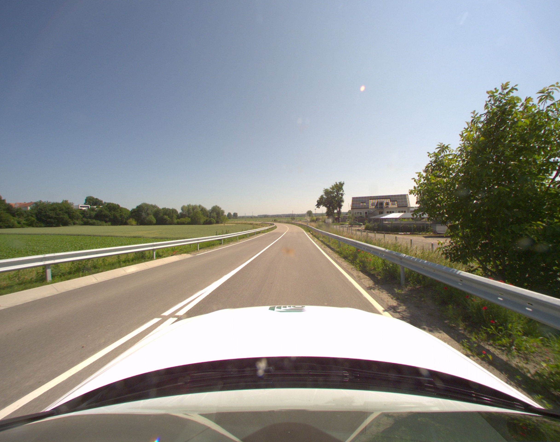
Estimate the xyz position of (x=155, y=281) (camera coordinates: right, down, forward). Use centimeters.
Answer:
(-337, 163, 612)

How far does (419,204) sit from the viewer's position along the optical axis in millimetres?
6245

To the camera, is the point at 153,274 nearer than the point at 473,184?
No

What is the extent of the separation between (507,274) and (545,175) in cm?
231

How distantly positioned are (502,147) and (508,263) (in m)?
2.91

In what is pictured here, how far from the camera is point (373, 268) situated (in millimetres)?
7151

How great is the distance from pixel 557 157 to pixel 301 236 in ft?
66.3

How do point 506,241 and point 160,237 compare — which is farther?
point 160,237

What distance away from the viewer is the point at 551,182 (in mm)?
4597

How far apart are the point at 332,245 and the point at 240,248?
6109mm

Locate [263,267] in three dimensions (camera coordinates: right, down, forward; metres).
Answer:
(-0.57, 1.58, 7.72)

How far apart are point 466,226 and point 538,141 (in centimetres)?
215

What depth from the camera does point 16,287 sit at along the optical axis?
18.5ft

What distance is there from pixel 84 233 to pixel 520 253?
95.2 metres

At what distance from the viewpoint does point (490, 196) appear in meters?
4.62

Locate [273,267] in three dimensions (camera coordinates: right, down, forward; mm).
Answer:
(-208, 1567, 7602)

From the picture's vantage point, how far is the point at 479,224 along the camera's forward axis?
19.4 feet

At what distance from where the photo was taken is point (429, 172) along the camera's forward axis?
5916 mm

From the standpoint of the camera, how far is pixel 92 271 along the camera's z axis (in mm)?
7415

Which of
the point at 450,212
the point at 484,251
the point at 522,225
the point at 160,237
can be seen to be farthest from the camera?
the point at 160,237

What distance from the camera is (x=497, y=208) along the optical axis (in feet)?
14.9

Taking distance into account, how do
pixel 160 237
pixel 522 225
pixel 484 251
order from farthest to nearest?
pixel 160 237
pixel 484 251
pixel 522 225
